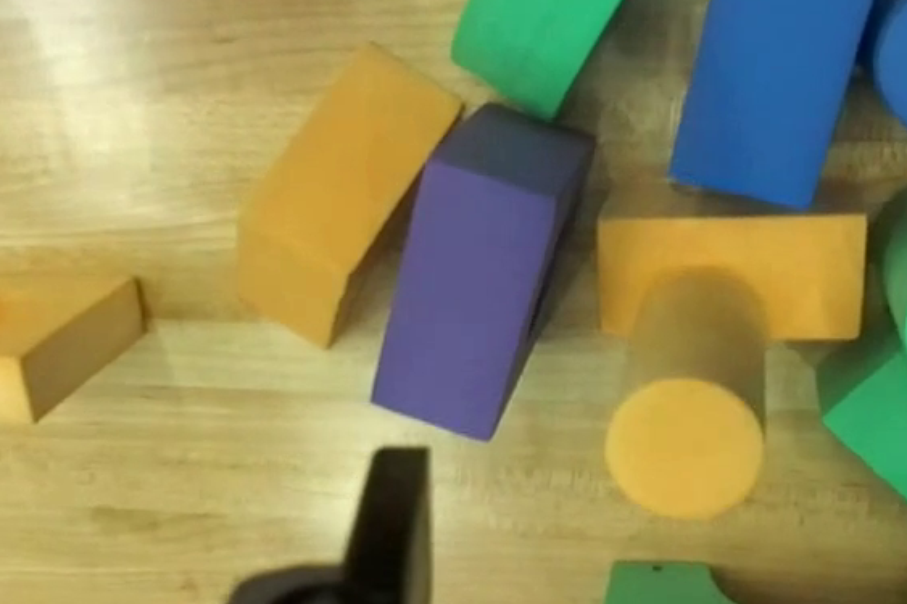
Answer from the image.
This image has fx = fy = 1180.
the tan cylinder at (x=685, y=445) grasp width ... 0.03m.
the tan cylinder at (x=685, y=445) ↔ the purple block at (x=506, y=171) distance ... 0.09m.
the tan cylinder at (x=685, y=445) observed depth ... 0.27m.
